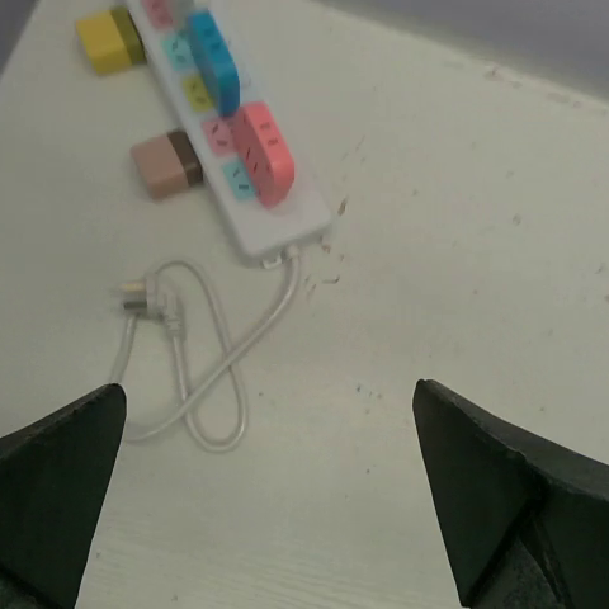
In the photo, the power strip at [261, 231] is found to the left of the gripper.
